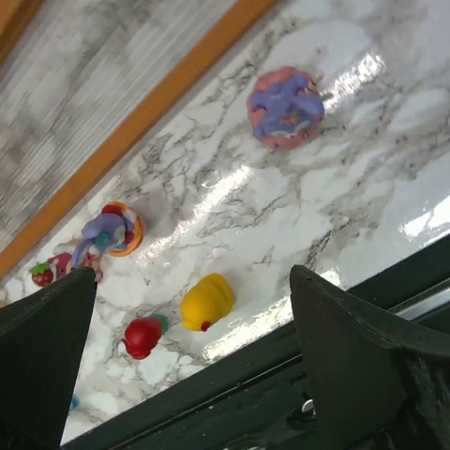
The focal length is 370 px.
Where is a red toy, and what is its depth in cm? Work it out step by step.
Position in the image: (143, 332)
Edges: (129, 353), (156, 314)
Size in pixels = √((156 − 129)² + (353 − 314)²) = 47 px
True size ≈ 4.6 cm
Distance = focal length × true size / size in pixels = 370 × 4.6 / 47 = 36.2 cm
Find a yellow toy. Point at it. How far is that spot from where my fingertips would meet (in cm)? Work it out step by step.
Where the fingertips would meet: pixel (190, 275), depth ≈ 14.9 cm
Yellow toy: pixel (208, 302), depth ≈ 31.5 cm
Forward = object depth − fingertip depth = 31.5 − 14.9 = 16.6 cm
Right of the fingertips ≈ 0.8 cm
Down from the fingertips ≈ 4.5 cm
Total distance = √(forward² + right² + down²) = √(16.6² + 0.8² + 4.5²) = 17.2 cm
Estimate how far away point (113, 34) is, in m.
0.351
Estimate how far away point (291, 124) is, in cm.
25.8
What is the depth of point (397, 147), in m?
0.282
